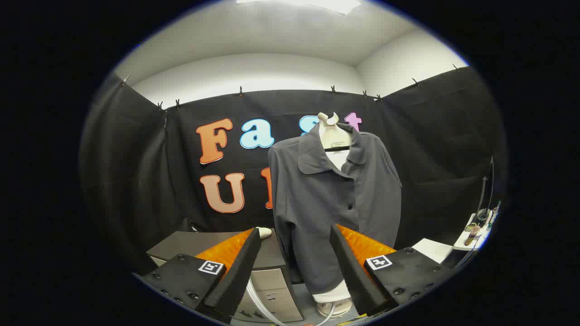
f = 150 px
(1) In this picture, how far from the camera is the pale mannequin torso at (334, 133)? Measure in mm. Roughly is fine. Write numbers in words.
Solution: four hundred ninety-one millimetres
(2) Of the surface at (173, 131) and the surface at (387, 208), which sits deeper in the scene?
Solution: the surface at (173, 131)
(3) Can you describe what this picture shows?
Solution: Through a round wide-angle view, two orange and black gripper fingers reach towards a dark grey collared garment on a stand, with black curtains and large colourful letters behind it.
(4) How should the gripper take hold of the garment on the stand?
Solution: Pinch the fabric gently at an edge and move slowly so that it doesn't tear or pull the stand over.
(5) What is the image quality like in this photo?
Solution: The scene is bright enough to see clearly, but the fisheye lens bends it and leaves the corners black.
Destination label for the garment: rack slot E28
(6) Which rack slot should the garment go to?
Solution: The garment should go to rack slot E28.
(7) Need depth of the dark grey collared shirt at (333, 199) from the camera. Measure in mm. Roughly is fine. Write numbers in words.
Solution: four hundred thirty-three millimetres
